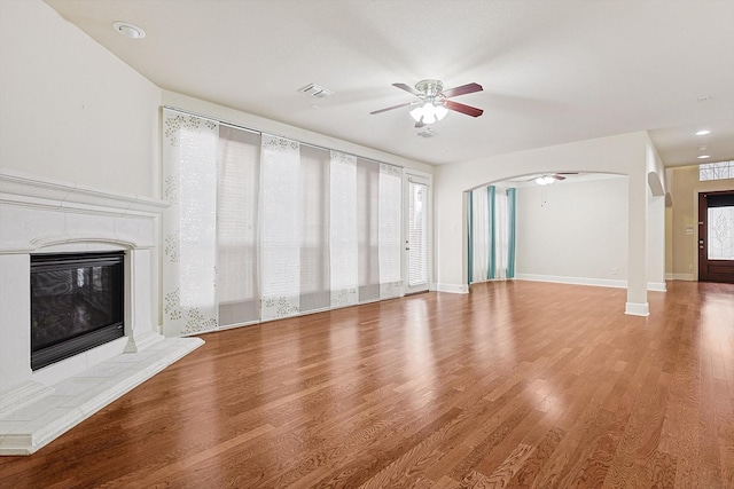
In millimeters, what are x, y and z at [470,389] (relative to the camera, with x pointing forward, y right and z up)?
(2623, 774, -1087)

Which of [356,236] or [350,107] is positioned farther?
[356,236]

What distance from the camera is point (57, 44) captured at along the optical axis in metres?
2.66

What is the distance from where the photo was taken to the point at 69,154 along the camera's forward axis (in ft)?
9.12

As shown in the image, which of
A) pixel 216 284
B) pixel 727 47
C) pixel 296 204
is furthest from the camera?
pixel 296 204

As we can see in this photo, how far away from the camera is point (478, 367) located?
10.2 feet

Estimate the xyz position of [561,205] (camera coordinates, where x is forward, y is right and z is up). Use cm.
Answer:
(948, 524, 105)

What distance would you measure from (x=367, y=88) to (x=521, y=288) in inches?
255

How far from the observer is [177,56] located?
3240mm

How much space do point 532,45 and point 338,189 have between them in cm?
345

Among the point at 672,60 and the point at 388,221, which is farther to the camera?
the point at 388,221

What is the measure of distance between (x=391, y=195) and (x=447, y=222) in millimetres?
1661

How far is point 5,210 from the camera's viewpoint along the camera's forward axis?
7.16 ft

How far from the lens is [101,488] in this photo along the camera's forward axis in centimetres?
157

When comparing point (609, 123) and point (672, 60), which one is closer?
point (672, 60)

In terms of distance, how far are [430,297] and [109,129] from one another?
5662mm

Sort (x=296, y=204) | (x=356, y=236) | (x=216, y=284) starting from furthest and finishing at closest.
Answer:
1. (x=356, y=236)
2. (x=296, y=204)
3. (x=216, y=284)

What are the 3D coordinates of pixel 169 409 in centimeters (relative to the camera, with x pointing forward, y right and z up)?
(232, -131, -109)

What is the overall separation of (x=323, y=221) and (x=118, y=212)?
2815mm

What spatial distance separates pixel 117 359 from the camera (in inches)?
122

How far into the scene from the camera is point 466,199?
24.7 feet

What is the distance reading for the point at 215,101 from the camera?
4250 mm

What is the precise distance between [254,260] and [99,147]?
2.07 m
